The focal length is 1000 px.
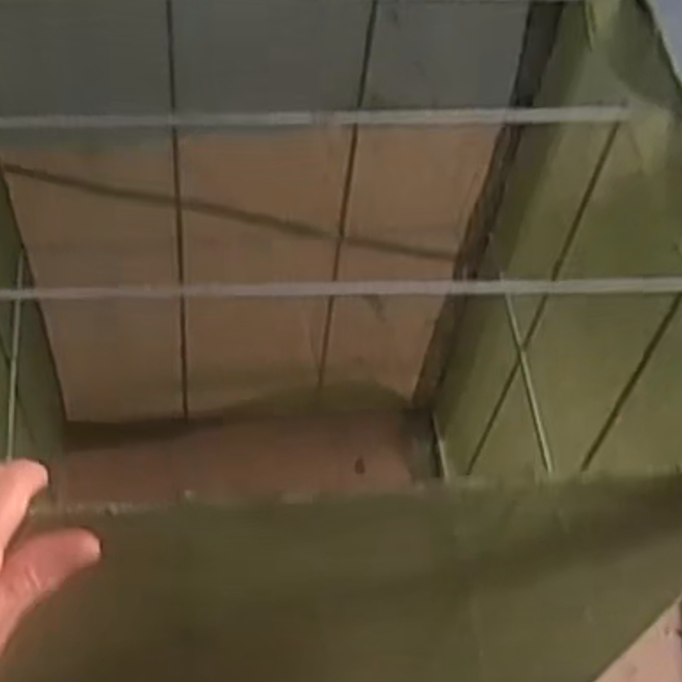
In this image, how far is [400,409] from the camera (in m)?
1.084

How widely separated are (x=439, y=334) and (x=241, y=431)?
0.258 meters

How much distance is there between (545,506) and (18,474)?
0.209 m

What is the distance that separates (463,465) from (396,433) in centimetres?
10.1

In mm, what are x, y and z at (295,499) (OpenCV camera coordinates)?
(-18, 63, 385)

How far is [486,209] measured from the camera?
2.769ft

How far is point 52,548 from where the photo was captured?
0.348 m

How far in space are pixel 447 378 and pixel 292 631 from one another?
1.701 feet

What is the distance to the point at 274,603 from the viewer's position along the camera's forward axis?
0.482 metres

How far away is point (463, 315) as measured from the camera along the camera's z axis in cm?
95.1

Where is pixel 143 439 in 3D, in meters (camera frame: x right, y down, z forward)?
(-0.219, 0.111, 1.086)

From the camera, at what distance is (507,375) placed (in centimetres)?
83.9

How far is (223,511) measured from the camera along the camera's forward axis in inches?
15.09

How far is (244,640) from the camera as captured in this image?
1.727 feet

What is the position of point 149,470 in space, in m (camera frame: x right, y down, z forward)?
(-0.200, 0.136, 1.015)

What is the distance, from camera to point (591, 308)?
0.664 metres
